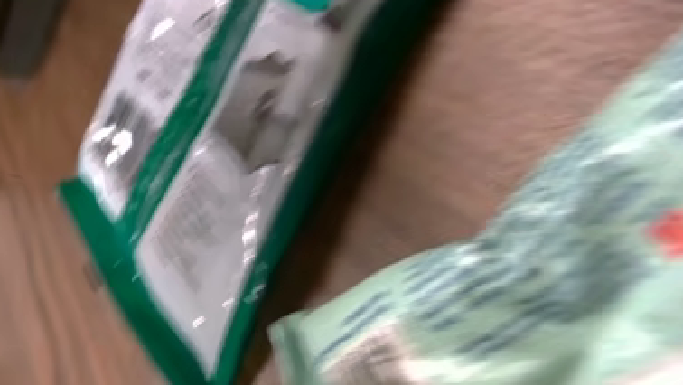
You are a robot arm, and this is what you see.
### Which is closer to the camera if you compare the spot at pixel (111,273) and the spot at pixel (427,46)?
The spot at pixel (427,46)

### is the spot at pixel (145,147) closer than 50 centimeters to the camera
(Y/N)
Y

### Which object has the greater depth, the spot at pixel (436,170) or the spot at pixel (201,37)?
The spot at pixel (201,37)

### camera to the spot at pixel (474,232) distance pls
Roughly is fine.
13 centimeters

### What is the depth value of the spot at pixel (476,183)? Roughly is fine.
13 centimeters

